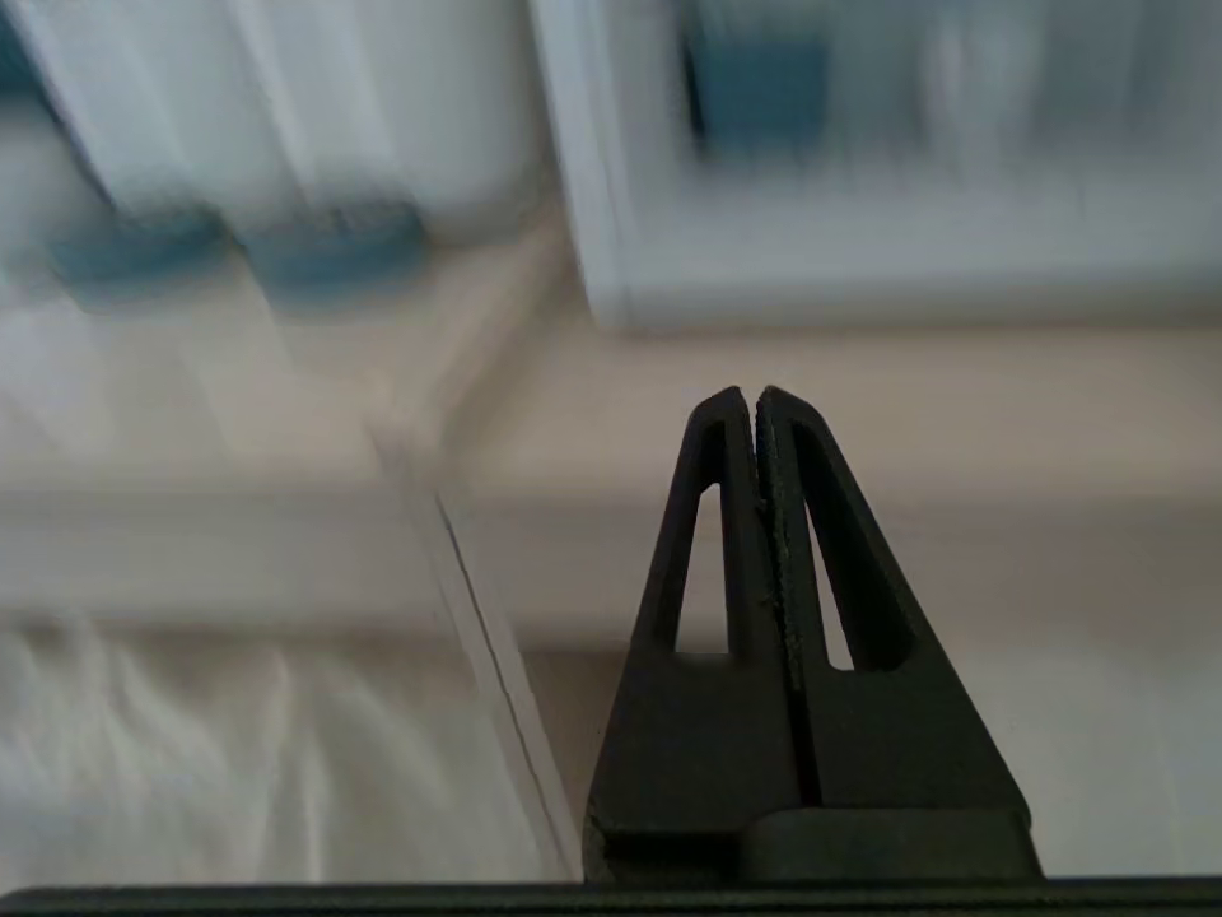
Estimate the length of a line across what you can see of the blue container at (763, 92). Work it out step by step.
Physical size ≈ 8.1 cm
Edge pixels: (694, 92), (828, 92)
Size in the image = 828 − 694 = 134 px
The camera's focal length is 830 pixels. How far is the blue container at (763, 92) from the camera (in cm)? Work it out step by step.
Depth = focal length × physical size / size in the image = 830 × 8.1 / 134 = 50.2 cm
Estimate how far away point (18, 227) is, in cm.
66.2
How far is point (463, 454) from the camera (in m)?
0.37
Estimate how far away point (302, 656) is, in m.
0.66
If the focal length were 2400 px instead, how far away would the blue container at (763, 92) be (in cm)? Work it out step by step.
Depth = focal length × physical size / size in the image = 2400 × 8.1 / 134 = 145.1 cm
